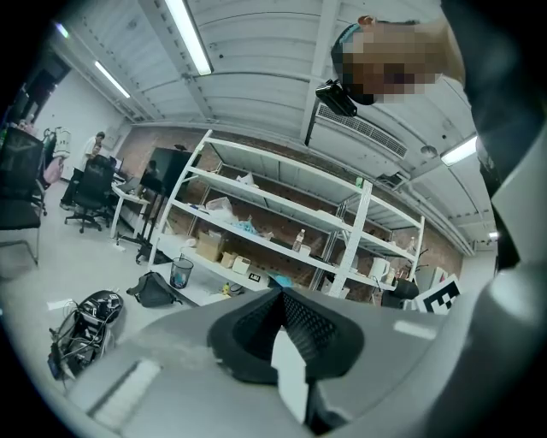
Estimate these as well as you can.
Is distance camera to the point at 189,197 smaller than 100 cm? Write 1 for yes and 0 for no. Answer: 0
Quick one: depth of the point at 379,123? A rough figure will do. Answer: Close to 111 cm.
Can you tell how far the point at 348,248 is from the camera? A rough figure will do. Answer: The point at 348,248 sits about 107 cm away.
how far past the point at 174,305 is the point at 335,123, depth-wise
A rough figure will do. Answer: 24 cm.
How far away does the point at 314,131 sit from the point where this was shot? A rough figure will do. Answer: The camera is 140 cm from the point at 314,131.
